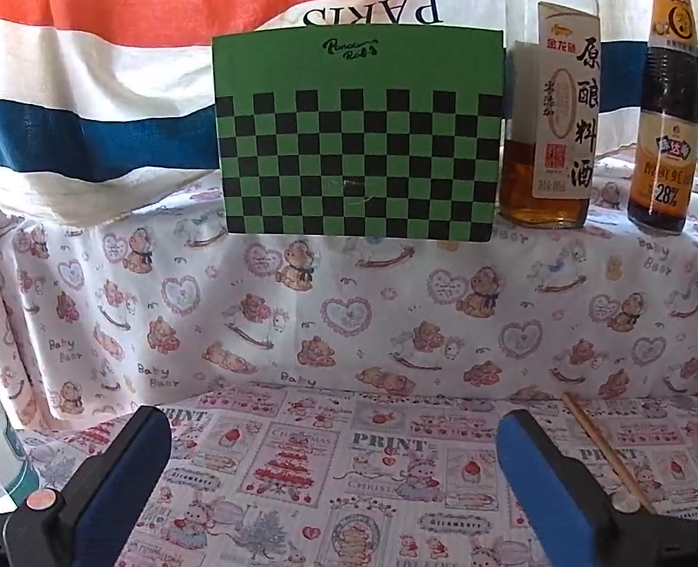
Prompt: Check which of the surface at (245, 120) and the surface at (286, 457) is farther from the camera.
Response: It's the surface at (286, 457).

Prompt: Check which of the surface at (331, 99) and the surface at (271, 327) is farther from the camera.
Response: It's the surface at (271, 327).

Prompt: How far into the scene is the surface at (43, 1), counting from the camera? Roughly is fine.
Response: 234 mm or so.

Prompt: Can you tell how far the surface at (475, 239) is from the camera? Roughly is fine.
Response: It's 260 mm away.

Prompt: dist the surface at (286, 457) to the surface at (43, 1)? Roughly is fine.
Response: About 435 mm, straight-line.

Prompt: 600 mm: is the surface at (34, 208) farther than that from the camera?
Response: Nope

